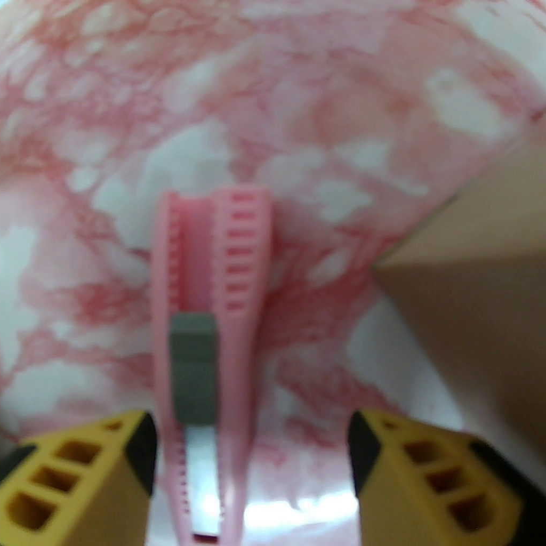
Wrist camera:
1. left/right + up/down from the gripper's centerline to the pink cutter at (210,330)
Give it in inches.
0.5 left / 0.9 up
2. how far is the pink cutter at (210,330) in front of gripper along the direction its pointing
Give it in inches.
0.7
